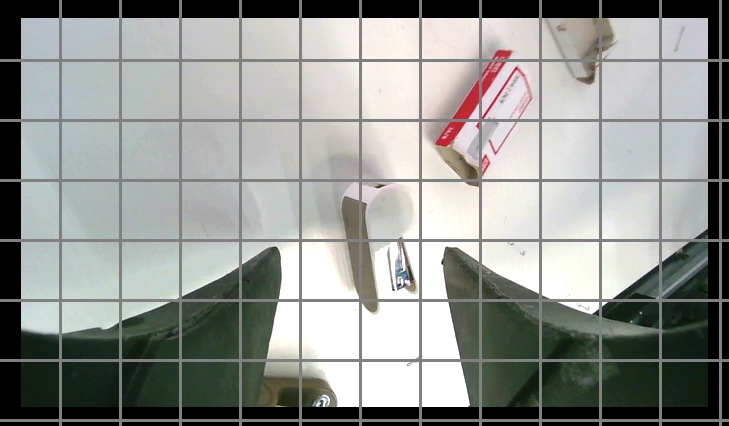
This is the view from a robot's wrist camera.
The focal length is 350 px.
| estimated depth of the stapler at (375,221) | 15.8 cm |
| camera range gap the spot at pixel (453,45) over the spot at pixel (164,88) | 5.8 cm |
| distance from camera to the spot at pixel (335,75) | 16.1 cm |
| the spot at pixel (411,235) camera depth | 20.0 cm |
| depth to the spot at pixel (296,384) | 17.7 cm |
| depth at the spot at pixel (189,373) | 7.1 cm |
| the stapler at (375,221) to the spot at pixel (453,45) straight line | 10.8 cm |
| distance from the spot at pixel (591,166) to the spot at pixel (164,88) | 28.8 cm |
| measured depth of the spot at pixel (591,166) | 27.1 cm |
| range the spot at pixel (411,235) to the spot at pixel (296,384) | 9.9 cm |
